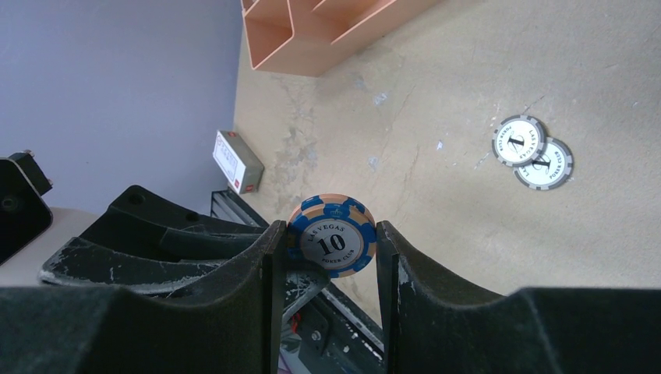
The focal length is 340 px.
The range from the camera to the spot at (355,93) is 0.385 m.
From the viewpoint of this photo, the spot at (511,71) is 0.260 m away.
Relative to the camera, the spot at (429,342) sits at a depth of 0.058 m.
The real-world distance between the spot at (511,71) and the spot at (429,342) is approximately 0.264 m.
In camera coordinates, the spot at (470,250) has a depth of 0.304 m.
